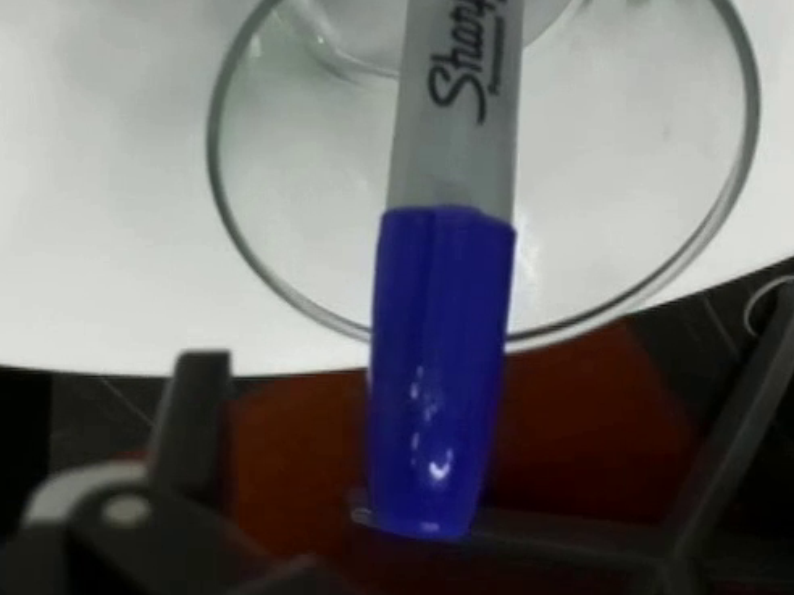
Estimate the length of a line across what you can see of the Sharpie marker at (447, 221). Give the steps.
Real size ≈ 2.1 cm
Endpoints: (383, 215), (511, 227)
Size in the image = √((511 − 383)² + (227 − 215)²) = 129 px
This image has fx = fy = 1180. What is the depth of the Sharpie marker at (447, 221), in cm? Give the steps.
Depth = focal length × real size / size in the image = 1180 × 2.1 / 129 = 19.2 cm
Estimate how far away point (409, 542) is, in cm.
157.5
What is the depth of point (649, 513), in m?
1.481
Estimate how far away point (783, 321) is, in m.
1.263
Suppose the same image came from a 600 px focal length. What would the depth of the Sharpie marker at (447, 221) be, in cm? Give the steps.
Depth = focal length × real size / size in the image = 600 × 2.1 / 129 = 9.8 cm
